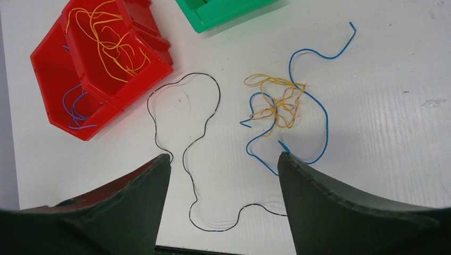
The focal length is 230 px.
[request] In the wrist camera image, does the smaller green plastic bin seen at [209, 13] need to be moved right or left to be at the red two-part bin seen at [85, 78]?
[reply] left
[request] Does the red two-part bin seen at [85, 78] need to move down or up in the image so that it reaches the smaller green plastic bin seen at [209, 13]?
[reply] up
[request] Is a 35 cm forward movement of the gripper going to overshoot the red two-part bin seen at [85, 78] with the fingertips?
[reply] yes
